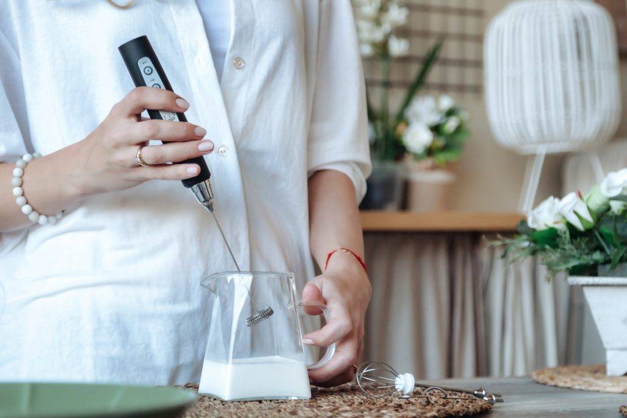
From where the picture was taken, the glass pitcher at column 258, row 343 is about 0.993 metres away.
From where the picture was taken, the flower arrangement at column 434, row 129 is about 2.844 metres away.
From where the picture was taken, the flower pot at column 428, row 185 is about 2.839 metres away.
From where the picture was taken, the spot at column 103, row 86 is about 1.183 metres away.
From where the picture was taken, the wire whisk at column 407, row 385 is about 1.068 metres away.
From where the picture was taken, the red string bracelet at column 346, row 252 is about 1.244 metres away.
